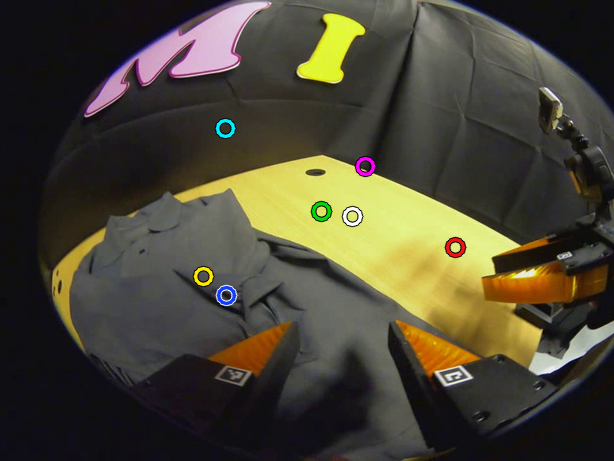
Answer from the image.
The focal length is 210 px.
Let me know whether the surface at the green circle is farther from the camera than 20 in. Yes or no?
no
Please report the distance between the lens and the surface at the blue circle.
7.4 in
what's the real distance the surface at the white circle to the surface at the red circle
7.3 in
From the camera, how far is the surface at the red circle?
10.5 in
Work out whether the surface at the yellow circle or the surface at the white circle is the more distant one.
the surface at the white circle
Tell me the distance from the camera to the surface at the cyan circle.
15.2 in
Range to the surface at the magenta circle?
29.6 in
